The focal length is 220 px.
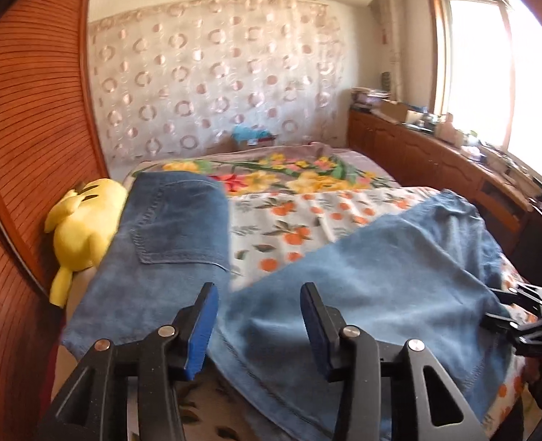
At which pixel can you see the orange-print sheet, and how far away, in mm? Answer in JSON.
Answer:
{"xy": [283, 223], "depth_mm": 328}

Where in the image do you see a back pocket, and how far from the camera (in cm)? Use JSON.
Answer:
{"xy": [177, 223], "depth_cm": 23.2}

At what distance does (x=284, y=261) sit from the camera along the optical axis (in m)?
0.268

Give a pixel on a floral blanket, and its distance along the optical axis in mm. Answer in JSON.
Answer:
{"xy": [283, 172], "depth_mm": 1107}

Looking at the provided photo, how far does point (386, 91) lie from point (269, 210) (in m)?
2.266

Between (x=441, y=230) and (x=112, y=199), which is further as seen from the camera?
(x=112, y=199)

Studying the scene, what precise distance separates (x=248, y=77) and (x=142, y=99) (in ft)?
2.961

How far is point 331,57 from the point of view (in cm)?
164.2

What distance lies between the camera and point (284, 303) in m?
0.163

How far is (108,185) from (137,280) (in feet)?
2.156

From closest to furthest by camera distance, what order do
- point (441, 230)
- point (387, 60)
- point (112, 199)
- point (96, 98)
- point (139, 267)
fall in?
point (139, 267) → point (441, 230) → point (112, 199) → point (96, 98) → point (387, 60)

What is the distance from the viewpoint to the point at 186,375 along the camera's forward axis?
0.057m

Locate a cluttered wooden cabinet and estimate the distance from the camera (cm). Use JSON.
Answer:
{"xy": [429, 153], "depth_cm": 125.4}

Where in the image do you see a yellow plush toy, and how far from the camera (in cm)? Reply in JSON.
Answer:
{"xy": [82, 226], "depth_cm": 42.1}

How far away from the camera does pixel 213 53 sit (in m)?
1.417

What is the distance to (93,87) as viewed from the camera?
3.844ft

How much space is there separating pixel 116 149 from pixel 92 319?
2.015 metres

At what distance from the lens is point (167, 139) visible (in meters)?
1.711

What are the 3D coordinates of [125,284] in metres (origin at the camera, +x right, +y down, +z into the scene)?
(-0.127, 0.054, 0.161)

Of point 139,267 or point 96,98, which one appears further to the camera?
point 96,98

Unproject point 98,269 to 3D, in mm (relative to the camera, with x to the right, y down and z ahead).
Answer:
(-177, 48, 178)

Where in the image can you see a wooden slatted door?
(28, 135)

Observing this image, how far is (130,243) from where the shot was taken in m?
0.209
